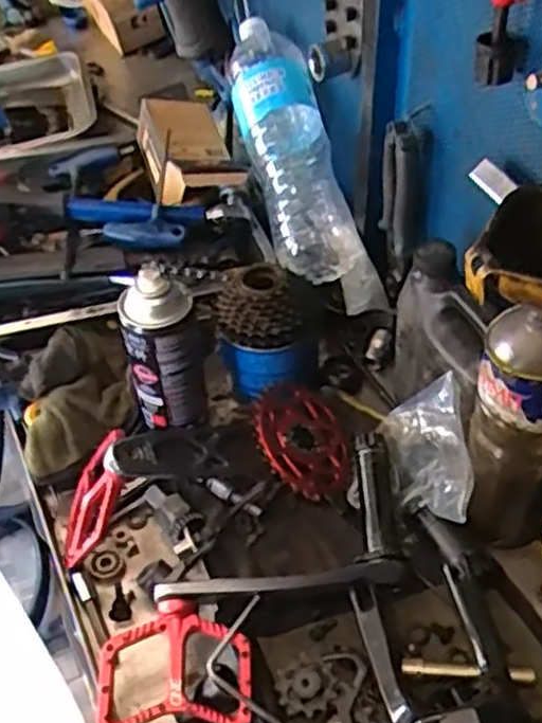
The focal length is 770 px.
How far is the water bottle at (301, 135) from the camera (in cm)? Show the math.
Opposite edges: (248, 16), (332, 282)
Actual size ≈ 30.1 cm
Size in pixels = √((332 - 248)² + (282 - 16)²) = 279 px
Distance from the camera = focal length × actual size / size in pixels = 770 × 30.1 / 279 = 83.1 cm
